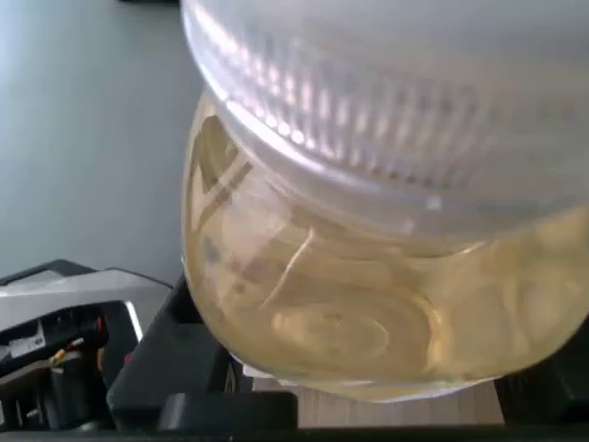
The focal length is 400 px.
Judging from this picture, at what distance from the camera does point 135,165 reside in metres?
1.248

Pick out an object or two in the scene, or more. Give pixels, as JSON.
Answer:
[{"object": "bottle", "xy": [394, 295]}]

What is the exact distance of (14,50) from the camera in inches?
55.97

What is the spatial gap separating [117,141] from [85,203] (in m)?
0.235

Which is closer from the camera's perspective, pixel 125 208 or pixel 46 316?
pixel 46 316

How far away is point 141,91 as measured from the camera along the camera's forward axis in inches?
55.45

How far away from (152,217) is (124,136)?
0.322 m

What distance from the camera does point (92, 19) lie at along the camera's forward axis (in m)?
1.563

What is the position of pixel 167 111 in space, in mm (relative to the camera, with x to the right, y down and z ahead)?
(-430, -374, 1380)

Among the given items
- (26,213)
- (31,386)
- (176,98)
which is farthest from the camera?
(176,98)

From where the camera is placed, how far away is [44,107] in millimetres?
1324

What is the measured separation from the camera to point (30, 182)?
3.889 feet

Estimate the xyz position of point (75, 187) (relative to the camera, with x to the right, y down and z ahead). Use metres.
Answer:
(-0.634, -0.099, 1.192)

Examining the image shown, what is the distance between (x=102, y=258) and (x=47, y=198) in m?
0.262

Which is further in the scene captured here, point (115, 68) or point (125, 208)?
point (115, 68)

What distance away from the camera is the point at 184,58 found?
1.530 meters

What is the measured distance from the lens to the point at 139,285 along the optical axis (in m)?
0.848

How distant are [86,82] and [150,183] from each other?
487 millimetres
